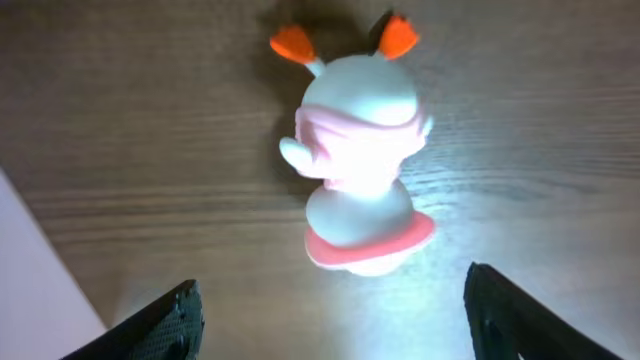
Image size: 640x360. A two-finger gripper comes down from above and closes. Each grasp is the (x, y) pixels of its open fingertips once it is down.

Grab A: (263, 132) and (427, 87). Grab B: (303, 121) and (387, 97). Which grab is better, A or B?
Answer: A

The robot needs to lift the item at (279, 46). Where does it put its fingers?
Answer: [[264, 169], [440, 129]]

